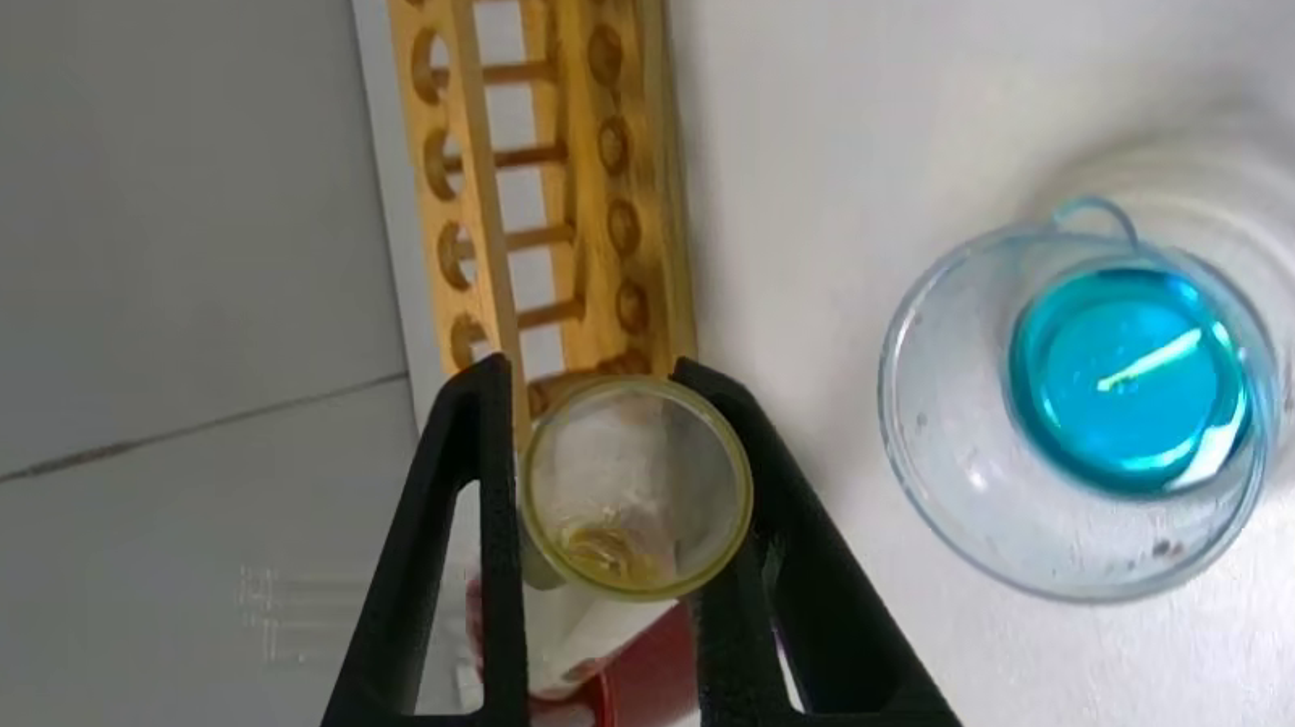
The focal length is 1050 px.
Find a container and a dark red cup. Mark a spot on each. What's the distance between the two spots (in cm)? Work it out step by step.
Container: pixel (1085, 414), depth: about 26.7 cm
Dark red cup: pixel (641, 695), depth: about 33.4 cm
Offset in the image plane: about 13.9 cm
Depth offset = 33.4 - 26.7 = 6.7 cm
Straight-line distance = sqrt(offset in the image plane^2 + depth offset^2) = sqrt(13.9^2 + 6.7^2) = 15.4 cm
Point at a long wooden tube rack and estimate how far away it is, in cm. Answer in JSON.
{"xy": [535, 100], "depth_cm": 39.4}
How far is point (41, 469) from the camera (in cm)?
46.4
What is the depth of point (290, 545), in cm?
54.0
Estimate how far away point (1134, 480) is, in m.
0.262
